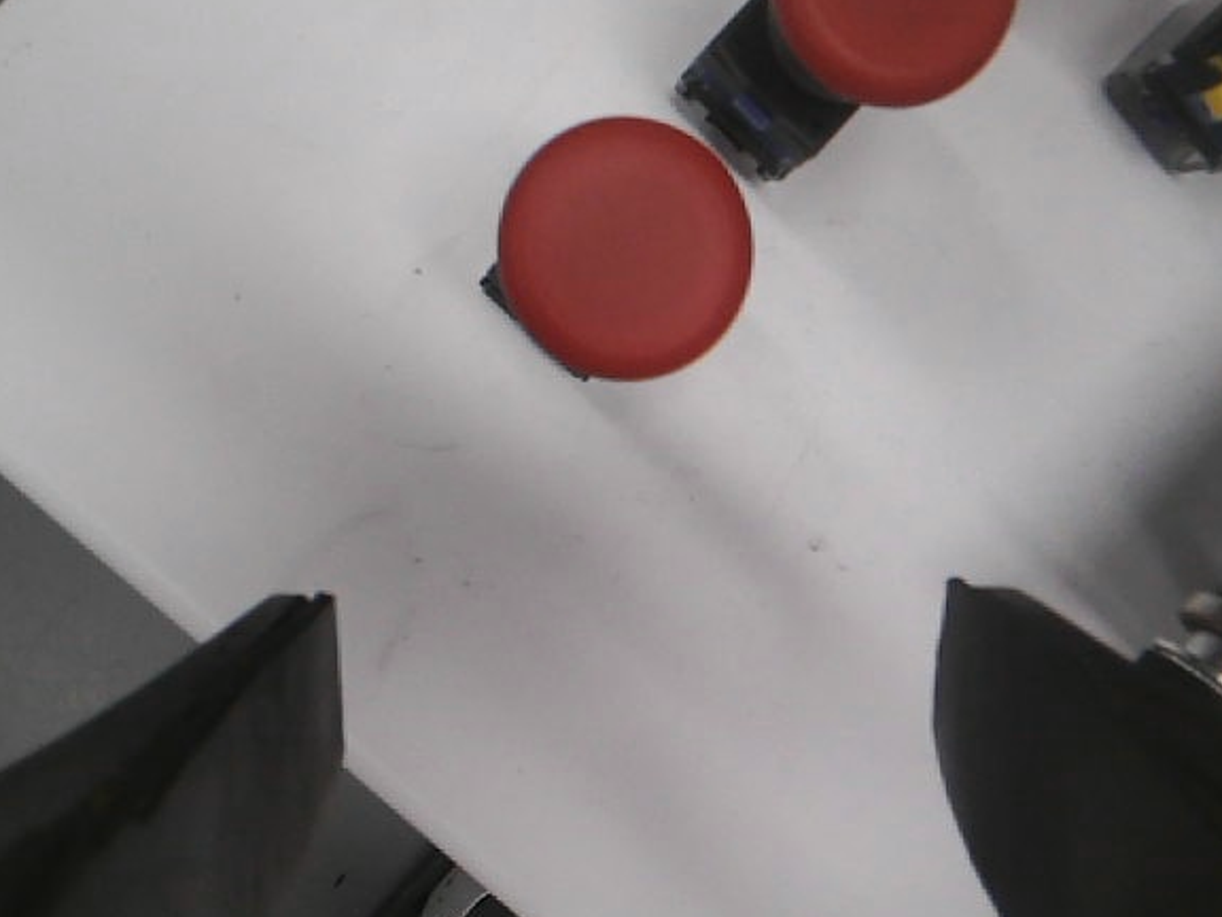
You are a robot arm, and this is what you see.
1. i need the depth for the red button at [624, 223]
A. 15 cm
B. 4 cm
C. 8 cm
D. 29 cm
A.
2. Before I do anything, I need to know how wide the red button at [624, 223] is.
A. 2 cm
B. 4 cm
B.
